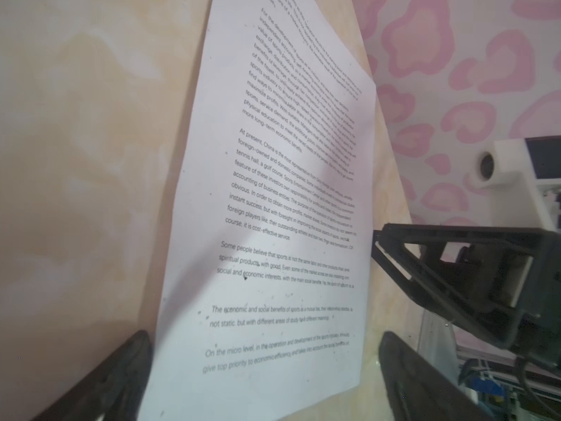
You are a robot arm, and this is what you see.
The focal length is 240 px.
Depth reading at the wall at pixel (480, 73) (inches)?
Answer:
12.3 in
Depth to pixel (85, 200), please. Report lengths in inches.
Answer:
3.0 in
Camera distance of pixel (374, 314) (inches)?
Answer:
10.0 in
Tell me how far into the scene pixel (7, 243) sits, measured from the camera. Report lengths in inches.
Answer:
2.5 in
